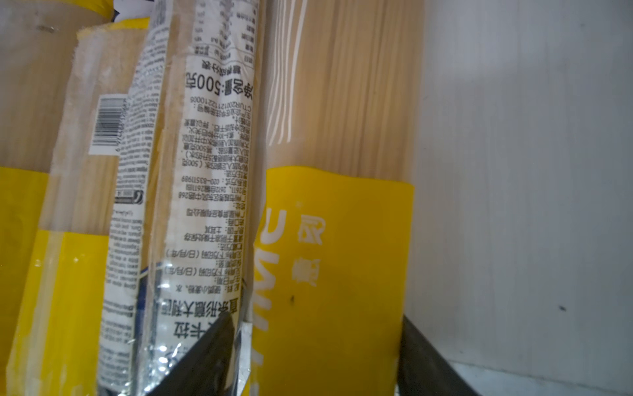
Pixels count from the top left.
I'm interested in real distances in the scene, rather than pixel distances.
(1) How far from the spot at pixel [557, 64] is the spot at pixel [454, 162]? Use a full sentence.
Solution: The direct distance between the spot at pixel [454, 162] and the spot at pixel [557, 64] works out to 56 mm.
(2) what is the distance from camera to the spot at pixel [471, 214] minus the distance to the spot at pixel [288, 359]
Use a full sentence.
Solution: The distance from the camera to the spot at pixel [471, 214] exceeds that to the spot at pixel [288, 359] by 26 mm.
(3) From the spot at pixel [379, 310], how far is the spot at pixel [471, 214]? Use a full sentence.
Solution: The spot at pixel [379, 310] and the spot at pixel [471, 214] are 61 mm apart.
(4) the depth at the spot at pixel [557, 64]? Use a full sentence.
Solution: Along the camera's viewing axis, the spot at pixel [557, 64] is 96 mm out.
(5) how much behind the spot at pixel [379, 310] is the spot at pixel [62, 38]
Use a full sentence.
Solution: Compared with the spot at pixel [379, 310], the spot at pixel [62, 38] is farther from the lens by 96 mm.
(6) Distance, the spot at pixel [288, 359] to the spot at pixel [111, 114]? Use a full sentence.
Solution: The straight-line distance between the spot at pixel [288, 359] and the spot at pixel [111, 114] is 172 mm.
